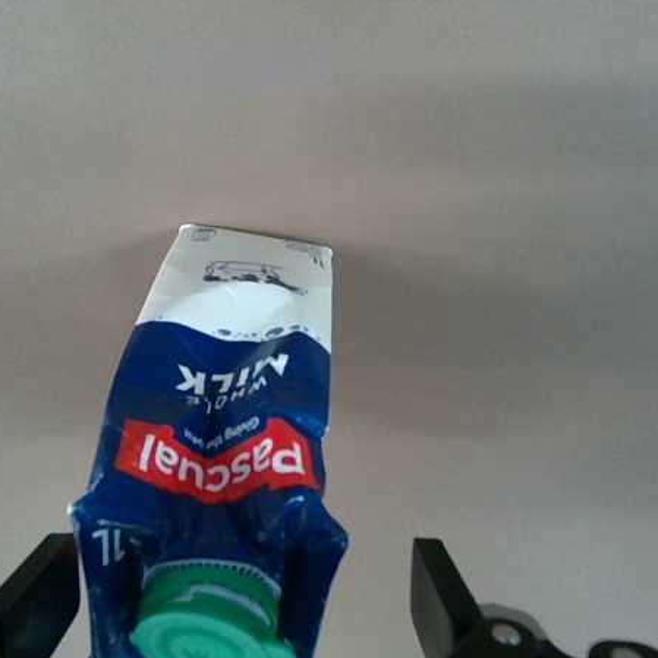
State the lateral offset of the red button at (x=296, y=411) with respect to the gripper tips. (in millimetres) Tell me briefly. I don't see any red button in this image.
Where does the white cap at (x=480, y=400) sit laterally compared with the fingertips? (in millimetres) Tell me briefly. I can't answer that: there isn't a white cap in the photo.
